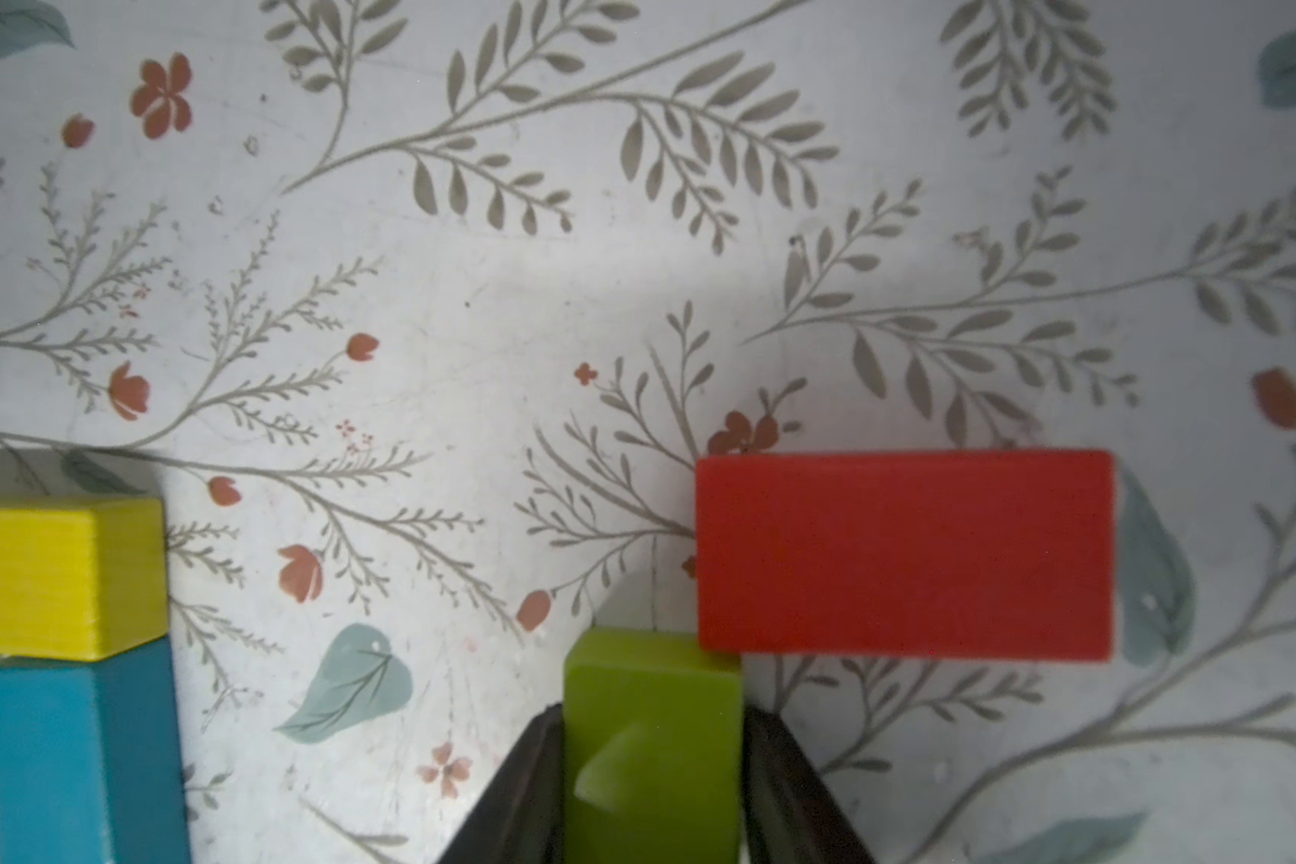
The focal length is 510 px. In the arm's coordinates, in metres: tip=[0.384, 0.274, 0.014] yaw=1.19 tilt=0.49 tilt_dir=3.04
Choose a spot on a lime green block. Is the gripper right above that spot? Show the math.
Lime green block: at (652, 791)
Going straight down, the gripper lands at: (666, 741)
Offset right in the picture ≈ -0.001 m
Offset up in the picture ≈ -0.003 m
Picture right, in the arm's axes = (cos(yaw), sin(yaw)) = (cos(1.19), sin(1.19)) = (0.372, 0.928)
Picture up, in the arm's axes = (-sin(yaw), cos(yaw)) = (-0.928, 0.372)
Move = offset right × picture right + offset up × picture up = -0.001 × (0.372, 0.928) + (-0.003) × (-0.928, 0.372) = (0.002, -0.002) m
Target = tip + move = (0.384, 0.274) + (0.002, -0.002) = (0.386, 0.272) m
Length of the move = √(0.002² + (-0.002)²) = 0.003 m
Lined up (within 0.02 m)? 0.003 < 0.02, so yes
